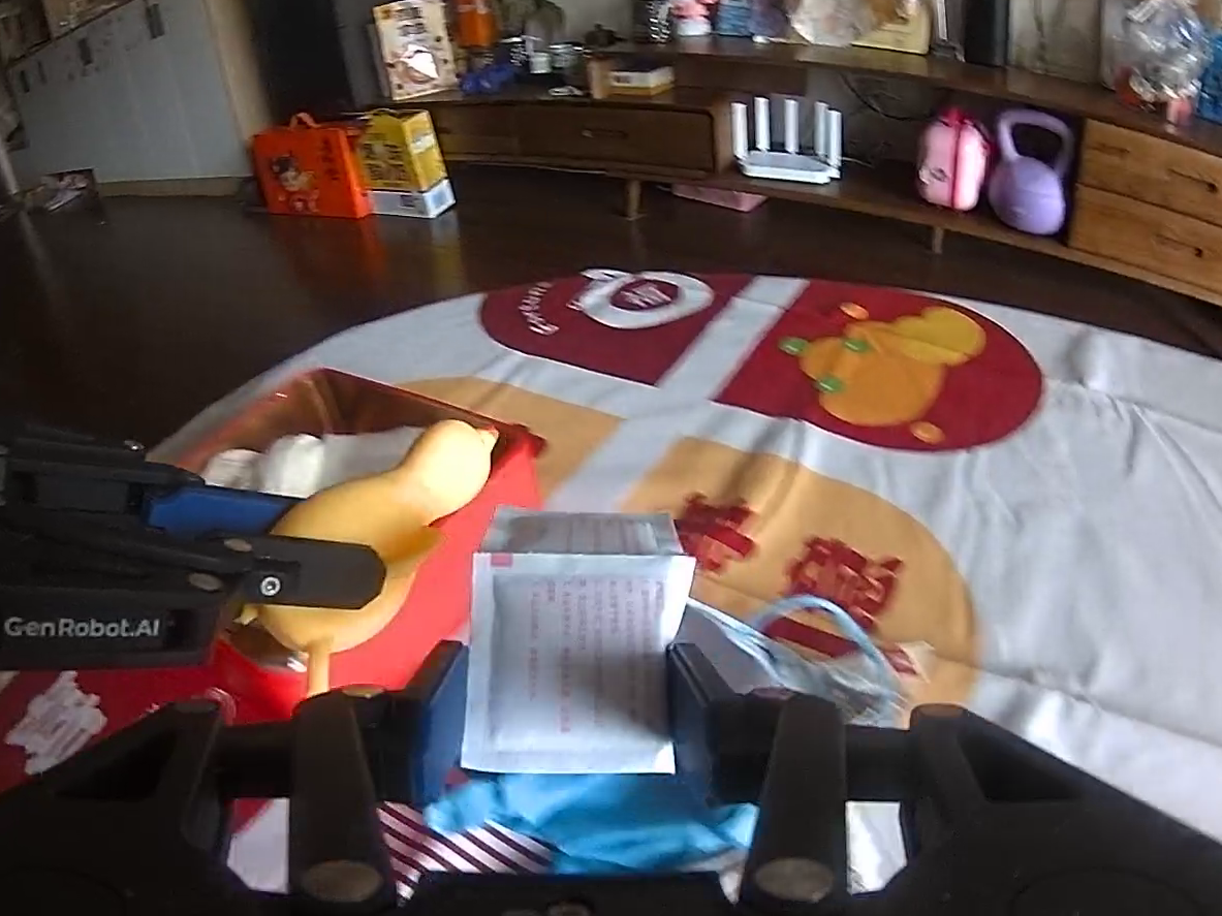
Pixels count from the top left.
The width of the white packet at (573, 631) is 37 mm.
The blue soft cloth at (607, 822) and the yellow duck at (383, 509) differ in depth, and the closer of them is the yellow duck.
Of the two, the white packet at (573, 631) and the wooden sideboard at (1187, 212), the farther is the wooden sideboard.
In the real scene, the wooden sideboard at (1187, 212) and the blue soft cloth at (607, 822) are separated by 1657 mm, point to point.
